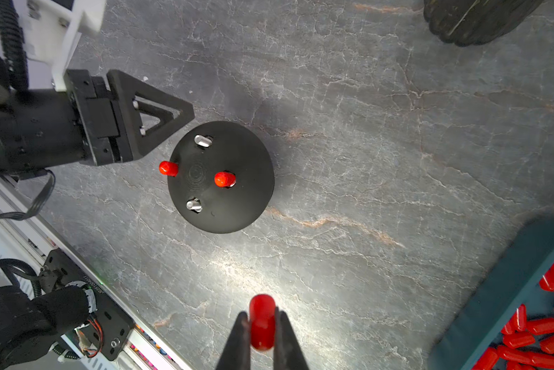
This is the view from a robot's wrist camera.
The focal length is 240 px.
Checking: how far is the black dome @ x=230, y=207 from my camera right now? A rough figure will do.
0.23 m
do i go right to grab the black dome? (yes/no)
No
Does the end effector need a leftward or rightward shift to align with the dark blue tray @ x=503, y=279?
Right
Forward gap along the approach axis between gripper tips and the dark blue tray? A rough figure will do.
0.11 m
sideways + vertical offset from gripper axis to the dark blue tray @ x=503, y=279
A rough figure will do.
Right: 0.24 m, down: 0.08 m
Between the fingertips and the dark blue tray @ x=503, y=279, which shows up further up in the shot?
The dark blue tray @ x=503, y=279
